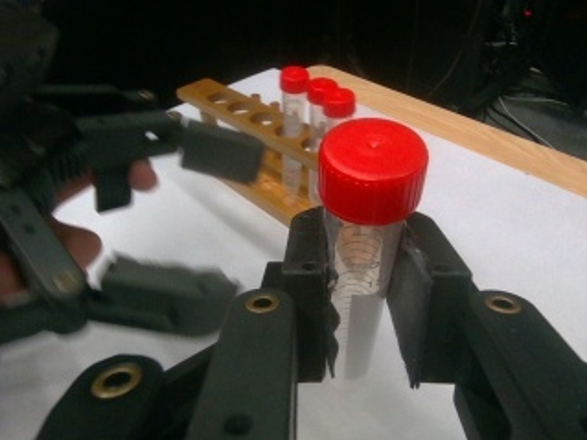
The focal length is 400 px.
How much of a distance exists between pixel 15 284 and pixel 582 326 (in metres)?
0.315

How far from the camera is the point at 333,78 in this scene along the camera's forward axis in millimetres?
622

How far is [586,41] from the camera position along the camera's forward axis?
4.502ft

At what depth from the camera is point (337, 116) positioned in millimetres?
245

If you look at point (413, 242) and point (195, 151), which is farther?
point (195, 151)

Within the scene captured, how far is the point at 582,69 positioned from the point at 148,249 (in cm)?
165.4

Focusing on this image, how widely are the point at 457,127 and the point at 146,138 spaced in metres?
0.417

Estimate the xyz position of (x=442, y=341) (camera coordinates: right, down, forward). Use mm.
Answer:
(28, 23, 74)

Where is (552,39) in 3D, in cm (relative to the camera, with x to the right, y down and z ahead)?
(113.0, -78.7, 165.9)

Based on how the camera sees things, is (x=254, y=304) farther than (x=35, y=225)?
No

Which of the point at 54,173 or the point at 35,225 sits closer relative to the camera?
the point at 35,225

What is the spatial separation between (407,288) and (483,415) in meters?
0.026

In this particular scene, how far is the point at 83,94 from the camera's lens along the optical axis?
18.6 centimetres

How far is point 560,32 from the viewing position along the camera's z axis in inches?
62.40

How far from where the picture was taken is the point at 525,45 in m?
1.662

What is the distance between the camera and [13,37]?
147 millimetres

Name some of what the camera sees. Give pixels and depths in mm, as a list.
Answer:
- red-capped tube (370, 221): 62 mm

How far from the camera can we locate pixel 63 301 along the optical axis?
0.114 meters
